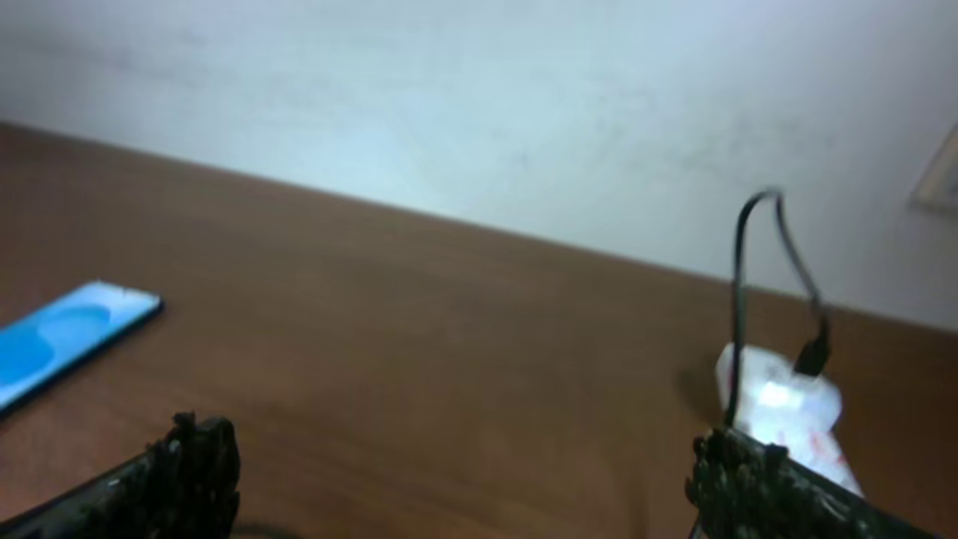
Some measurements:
On which side, left or right, of the fingers is the phone?
A: right B: left

B

The phone — depth?
A: 0.189m B: 0.731m C: 0.096m D: 0.372m

D

